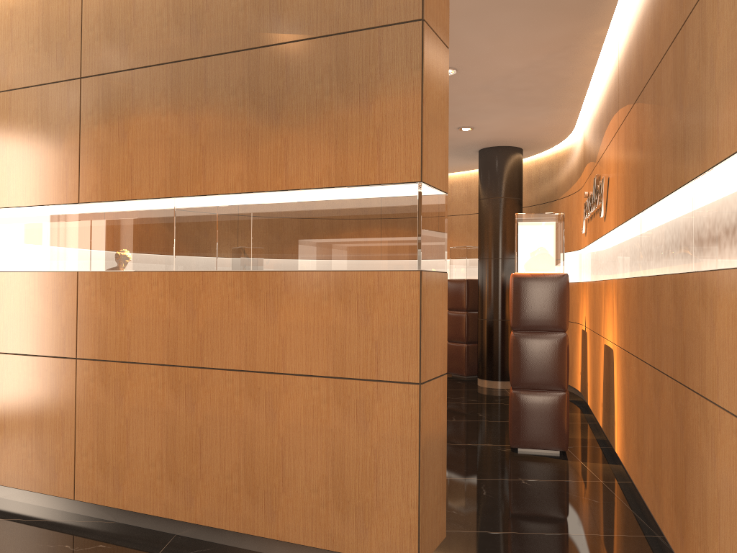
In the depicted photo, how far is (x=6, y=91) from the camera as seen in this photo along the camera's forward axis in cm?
406

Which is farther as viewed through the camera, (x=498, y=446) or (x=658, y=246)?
(x=498, y=446)

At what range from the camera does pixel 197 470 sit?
134 inches

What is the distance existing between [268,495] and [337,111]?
6.35ft

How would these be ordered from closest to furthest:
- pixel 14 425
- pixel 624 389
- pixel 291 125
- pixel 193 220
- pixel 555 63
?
pixel 291 125 → pixel 193 220 → pixel 14 425 → pixel 624 389 → pixel 555 63

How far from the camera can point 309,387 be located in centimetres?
313

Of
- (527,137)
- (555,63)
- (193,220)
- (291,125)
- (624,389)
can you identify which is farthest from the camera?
(527,137)

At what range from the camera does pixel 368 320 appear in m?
3.01

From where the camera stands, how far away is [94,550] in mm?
3295

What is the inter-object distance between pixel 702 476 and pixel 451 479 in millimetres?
2191

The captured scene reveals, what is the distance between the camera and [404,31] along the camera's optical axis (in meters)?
2.96

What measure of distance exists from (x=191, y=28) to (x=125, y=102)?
1.91 ft

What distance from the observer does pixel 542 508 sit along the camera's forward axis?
397 centimetres

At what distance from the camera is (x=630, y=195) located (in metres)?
4.35

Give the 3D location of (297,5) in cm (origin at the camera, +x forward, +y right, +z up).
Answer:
(319, -35, 136)

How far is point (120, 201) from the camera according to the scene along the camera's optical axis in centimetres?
366

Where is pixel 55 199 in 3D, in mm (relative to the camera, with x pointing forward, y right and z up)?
(3862, -1897, 468)

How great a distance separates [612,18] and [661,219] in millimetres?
2046

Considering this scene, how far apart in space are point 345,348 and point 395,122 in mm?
1087

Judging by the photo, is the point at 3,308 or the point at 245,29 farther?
the point at 3,308

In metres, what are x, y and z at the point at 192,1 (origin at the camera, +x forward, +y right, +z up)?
(3.46, -0.96, 1.49)

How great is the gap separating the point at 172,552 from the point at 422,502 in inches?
53.6

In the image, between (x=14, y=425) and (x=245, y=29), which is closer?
(x=245, y=29)
